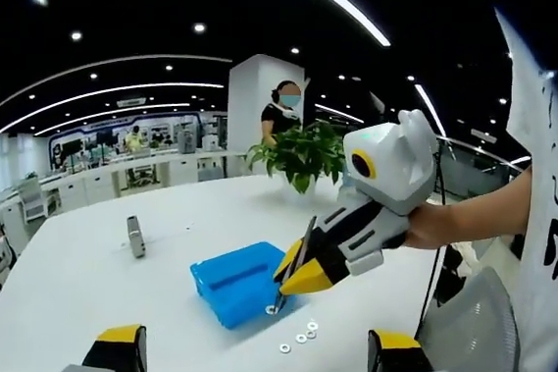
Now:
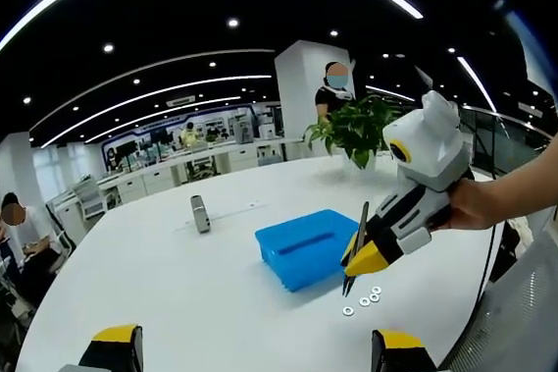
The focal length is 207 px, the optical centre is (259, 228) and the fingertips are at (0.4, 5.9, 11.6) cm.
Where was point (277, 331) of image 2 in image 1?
[216, 369]
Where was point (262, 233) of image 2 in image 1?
[197, 267]
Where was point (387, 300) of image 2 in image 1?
[324, 337]
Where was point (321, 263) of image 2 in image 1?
[256, 297]
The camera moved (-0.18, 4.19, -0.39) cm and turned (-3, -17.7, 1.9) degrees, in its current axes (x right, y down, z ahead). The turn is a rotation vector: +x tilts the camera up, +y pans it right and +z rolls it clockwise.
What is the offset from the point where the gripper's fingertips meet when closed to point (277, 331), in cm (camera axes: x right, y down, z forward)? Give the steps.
Same point in image 1: (216, 369)
Lens distortion: too large to triangulate
Depth ≈ 23.8 cm
Right of the camera ≈ 2.3 cm
Down from the camera ≈ 12.9 cm
From the fingertips = (right, down, depth) − fingertips = (2.3, 12.9, 23.8) − (0.4, 5.9, 11.6) = (1.9, 7.0, 12.2) cm
Is that point where the fingertips would close? no
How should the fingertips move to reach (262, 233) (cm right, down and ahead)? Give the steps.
Same point in image 1: (197, 267)
Lens distortion: too large to triangulate
Depth ≈ 36.2 cm
Right of the camera = (x − centre x) × depth ÷ focal length = (262 − 259) × 36.2 ÷ 207 = 0.5 cm
Down from the camera = (y − centre y) × depth ÷ focal length = (233 − 228) × 36.2 ÷ 207 = 0.9 cm
From the fingertips = (right, down, depth) − fingertips = (0.5, 0.9, 36.2) − (0.4, 5.9, 11.6) = (0.1, -5.0, 24.6) cm
Is that point where the fingertips would close? no
